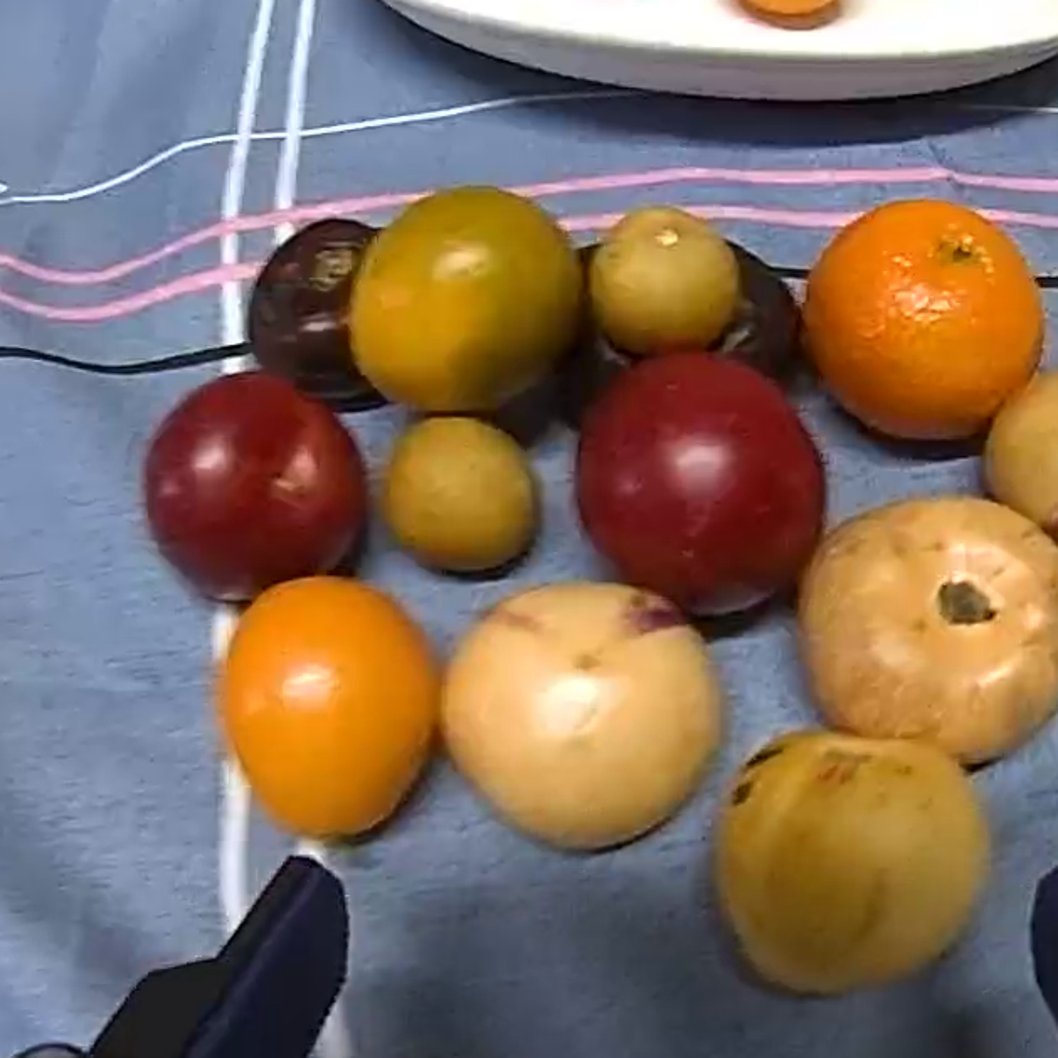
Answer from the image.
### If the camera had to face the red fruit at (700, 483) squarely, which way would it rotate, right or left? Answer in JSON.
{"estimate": "right"}

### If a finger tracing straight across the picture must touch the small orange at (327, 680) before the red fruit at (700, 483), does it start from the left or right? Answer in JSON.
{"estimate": "left"}

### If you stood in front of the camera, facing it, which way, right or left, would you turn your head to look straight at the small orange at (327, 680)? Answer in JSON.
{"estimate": "right"}

